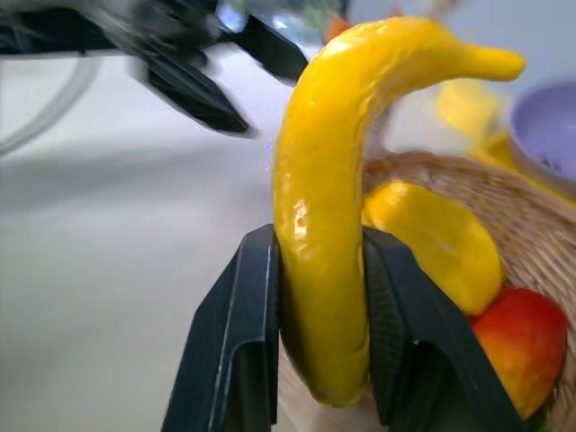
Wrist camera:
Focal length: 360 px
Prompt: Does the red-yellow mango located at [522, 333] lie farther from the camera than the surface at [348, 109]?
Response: Yes

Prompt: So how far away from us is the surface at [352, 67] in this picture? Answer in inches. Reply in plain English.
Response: I'd say 3.3 inches.

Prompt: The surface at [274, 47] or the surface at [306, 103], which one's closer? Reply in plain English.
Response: The surface at [306, 103] is closer.

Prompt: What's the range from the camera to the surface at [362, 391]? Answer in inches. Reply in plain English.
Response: It's roughly 3.0 inches from the lens.

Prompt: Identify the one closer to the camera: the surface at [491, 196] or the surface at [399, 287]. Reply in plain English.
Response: the surface at [399, 287]

